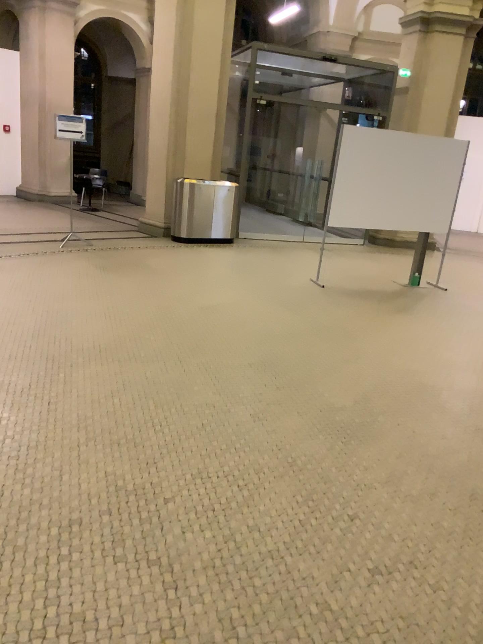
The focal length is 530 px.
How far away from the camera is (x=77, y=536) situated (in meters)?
2.05

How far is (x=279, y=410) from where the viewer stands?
329 centimetres

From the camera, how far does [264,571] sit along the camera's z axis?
1979 millimetres

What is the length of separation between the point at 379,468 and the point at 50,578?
167 centimetres

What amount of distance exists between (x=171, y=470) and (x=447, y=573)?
1266 mm

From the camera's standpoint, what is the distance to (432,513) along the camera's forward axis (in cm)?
243

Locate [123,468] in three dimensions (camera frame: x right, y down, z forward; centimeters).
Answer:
(-56, 73, 252)

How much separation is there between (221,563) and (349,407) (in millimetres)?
1670

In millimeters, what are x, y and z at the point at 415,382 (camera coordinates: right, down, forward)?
(1300, 502, 3955)

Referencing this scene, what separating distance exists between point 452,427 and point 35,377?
2626 mm

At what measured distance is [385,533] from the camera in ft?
7.42

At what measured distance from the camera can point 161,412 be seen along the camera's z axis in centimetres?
309

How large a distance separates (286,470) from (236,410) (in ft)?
2.15

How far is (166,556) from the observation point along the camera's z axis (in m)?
2.00

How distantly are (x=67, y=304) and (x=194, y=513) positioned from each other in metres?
3.03

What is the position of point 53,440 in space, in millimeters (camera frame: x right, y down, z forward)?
(-948, 632, 2680)

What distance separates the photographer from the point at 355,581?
6.50ft

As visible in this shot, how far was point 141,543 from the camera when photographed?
2.05 metres
